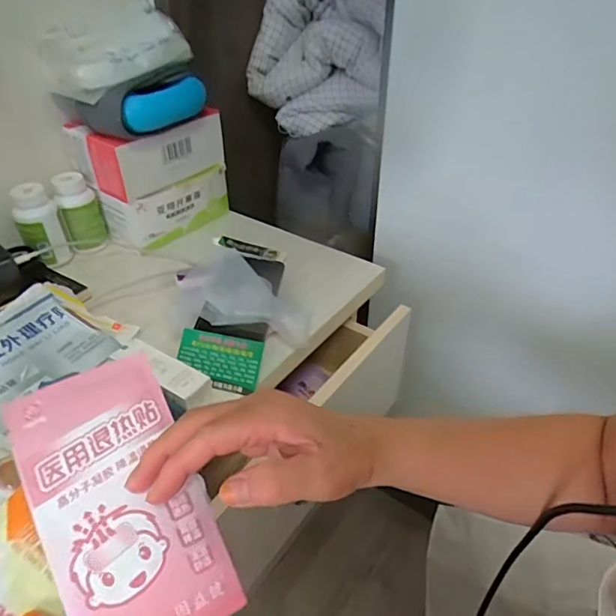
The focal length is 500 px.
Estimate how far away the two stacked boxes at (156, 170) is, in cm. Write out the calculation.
Endpoints: (71, 164), (223, 146)
True span ≈ 21.5 cm
Span in the image = √((223 − 71)² + (164 − 146)²) = 153 px
Depth = focal length × true span / span in the image = 500 × 21.5 / 153 = 70.3 cm
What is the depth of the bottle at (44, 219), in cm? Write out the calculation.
Endpoints: (24, 182), (51, 265)
True span ≈ 11.0 cm
Span in the image = √((51 − 24)² + (265 − 182)²) = 87 px
Depth = focal length × true span / span in the image = 500 × 11.0 / 87 = 63.2 cm
